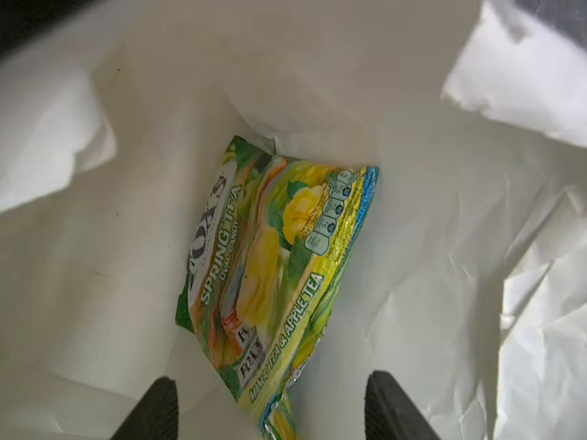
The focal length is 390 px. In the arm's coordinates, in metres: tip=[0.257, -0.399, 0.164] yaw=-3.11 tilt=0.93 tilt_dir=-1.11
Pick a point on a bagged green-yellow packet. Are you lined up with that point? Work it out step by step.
Bagged green-yellow packet: at (285, 209)
Where the gripper would land if lowered straight down: (396, 358)
Error right in the image ≈ -0.030 m
Error up in the image ≈ 0.067 m
Image right, in the arm's axes = (cos(yaw), sin(yaw)) = (cos(-3.11), sin(-3.11)) = (-1.000, -0.032)
Image up, in the arm's axes = (-sin(yaw), cos(yaw)) = (0.032, -1.000)
Move = error right × image right + error up × image up = -0.030 × (-1.000, -0.032) + 0.067 × (0.032, -1.000) = (0.032, -0.066) m
Target = tip + move = (0.257, -0.399) + (0.032, -0.066) = (0.289, -0.465) m
Distance to move = √(0.032² + (-0.066)²) = 0.073 m
Lined up (within 0.02 m)? 0.073 ≥ 0.02, so no
